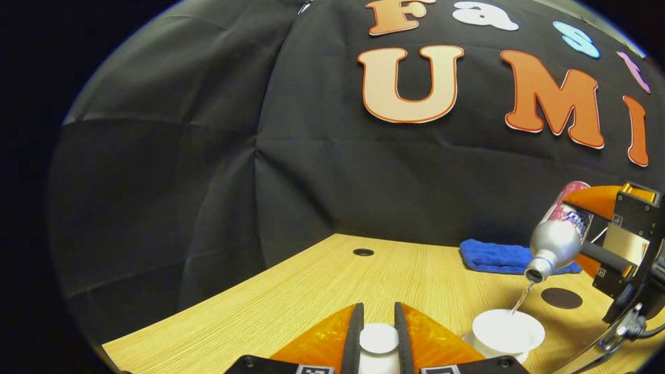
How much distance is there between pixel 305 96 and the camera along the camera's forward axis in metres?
0.68

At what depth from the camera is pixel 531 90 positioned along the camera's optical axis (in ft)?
1.24

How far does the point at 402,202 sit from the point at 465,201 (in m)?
0.18

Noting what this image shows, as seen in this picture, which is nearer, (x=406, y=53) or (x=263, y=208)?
(x=406, y=53)

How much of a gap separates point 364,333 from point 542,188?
0.66 metres

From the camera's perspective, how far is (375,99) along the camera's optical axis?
609 millimetres

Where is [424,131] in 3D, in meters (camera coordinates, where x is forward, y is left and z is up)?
(0.561, -0.245, 0.183)

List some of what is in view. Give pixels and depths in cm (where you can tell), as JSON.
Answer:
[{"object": "folded blue cloth", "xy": [496, 256], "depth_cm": 40.5}, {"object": "white teacup lid", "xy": [378, 346], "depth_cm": 7.8}, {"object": "dark round coaster", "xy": [561, 298]}, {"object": "silver water bottle", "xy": [555, 234]}, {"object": "wooden table", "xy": [318, 286], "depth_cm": 36.1}]

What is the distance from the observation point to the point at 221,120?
55.6 centimetres

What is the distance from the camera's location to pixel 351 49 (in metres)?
0.62

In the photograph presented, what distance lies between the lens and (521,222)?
46.0cm

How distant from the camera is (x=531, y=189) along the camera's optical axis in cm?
43.6

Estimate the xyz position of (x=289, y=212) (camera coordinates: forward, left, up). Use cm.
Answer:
(71.9, 14.2, -9.1)

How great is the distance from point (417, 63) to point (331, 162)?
440mm

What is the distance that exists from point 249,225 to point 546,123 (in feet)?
3.21

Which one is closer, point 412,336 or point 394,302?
point 412,336

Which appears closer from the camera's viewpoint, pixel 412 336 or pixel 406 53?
pixel 412 336

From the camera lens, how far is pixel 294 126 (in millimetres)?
689
